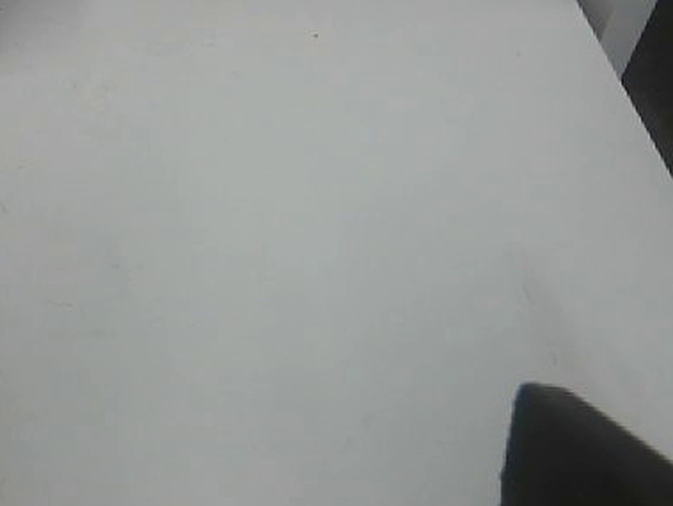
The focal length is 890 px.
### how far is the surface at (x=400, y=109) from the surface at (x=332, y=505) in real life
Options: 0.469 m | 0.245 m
0.245 m

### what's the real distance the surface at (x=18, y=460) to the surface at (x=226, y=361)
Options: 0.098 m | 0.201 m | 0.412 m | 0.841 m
0.098 m

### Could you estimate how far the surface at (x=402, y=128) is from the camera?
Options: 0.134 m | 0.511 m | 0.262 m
0.511 m

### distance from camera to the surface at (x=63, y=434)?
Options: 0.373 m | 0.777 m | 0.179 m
0.373 m

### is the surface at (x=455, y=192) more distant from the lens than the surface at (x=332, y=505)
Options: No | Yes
Yes

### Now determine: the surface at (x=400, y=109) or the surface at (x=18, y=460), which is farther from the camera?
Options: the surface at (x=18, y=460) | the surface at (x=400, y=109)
the surface at (x=400, y=109)

